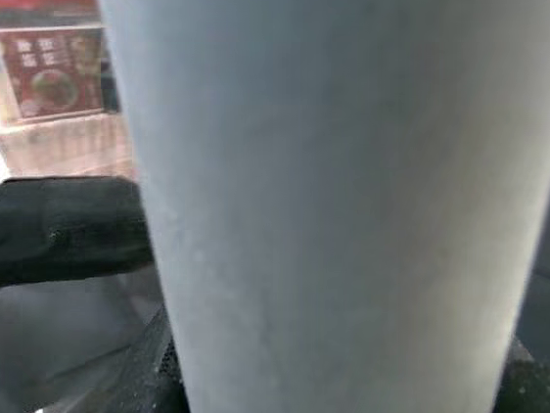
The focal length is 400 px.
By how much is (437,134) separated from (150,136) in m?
0.033

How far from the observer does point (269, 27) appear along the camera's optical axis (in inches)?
1.47

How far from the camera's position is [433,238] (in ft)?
0.146

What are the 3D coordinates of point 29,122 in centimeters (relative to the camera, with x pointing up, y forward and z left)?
(14.7, 69.3, 43.2)

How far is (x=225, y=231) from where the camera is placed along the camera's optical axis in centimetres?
4.8

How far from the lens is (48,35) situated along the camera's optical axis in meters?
0.671

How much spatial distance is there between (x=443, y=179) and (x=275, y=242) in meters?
0.020

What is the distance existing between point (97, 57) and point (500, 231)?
2.665ft

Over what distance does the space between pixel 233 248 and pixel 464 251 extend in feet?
0.089

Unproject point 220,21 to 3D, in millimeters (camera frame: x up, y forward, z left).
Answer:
(18, 38, 5)

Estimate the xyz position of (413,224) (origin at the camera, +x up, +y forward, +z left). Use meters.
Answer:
(-0.002, 0.044, -0.015)

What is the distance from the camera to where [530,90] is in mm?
40

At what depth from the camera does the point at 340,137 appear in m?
0.041

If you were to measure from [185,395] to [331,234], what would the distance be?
1.54 inches

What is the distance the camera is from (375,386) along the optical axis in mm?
53

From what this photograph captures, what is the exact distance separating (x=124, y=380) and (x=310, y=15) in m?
0.063

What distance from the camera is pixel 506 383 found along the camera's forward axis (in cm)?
6.4

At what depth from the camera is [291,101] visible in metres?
0.040
